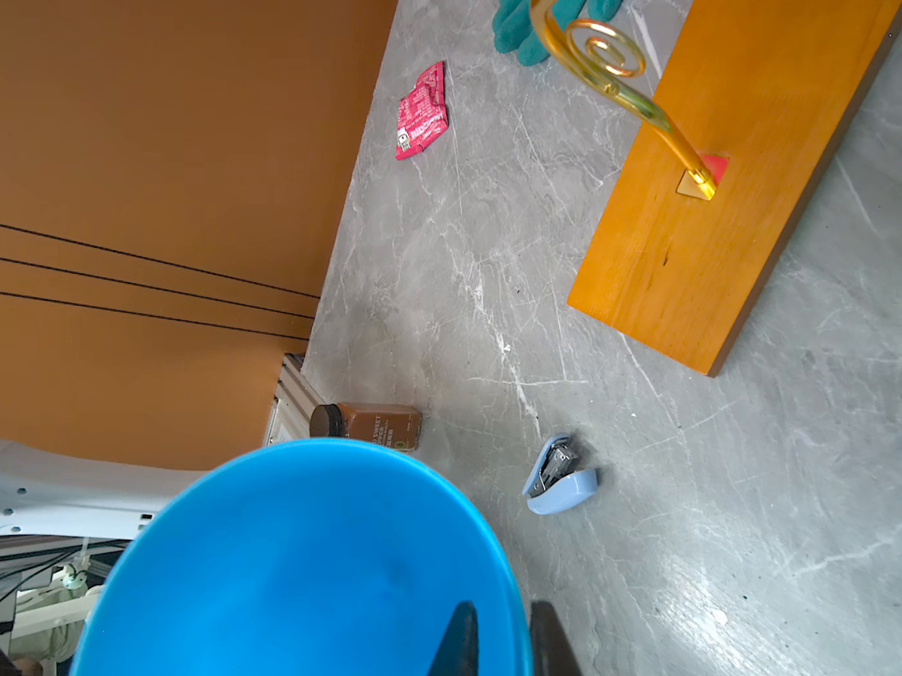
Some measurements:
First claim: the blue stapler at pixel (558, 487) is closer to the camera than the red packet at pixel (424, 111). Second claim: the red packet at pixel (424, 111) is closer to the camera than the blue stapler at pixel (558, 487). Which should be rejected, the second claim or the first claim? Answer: the second claim
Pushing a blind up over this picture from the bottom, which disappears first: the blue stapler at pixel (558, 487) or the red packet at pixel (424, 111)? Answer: the blue stapler
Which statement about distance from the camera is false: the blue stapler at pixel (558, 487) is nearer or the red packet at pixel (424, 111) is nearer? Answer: the red packet is nearer
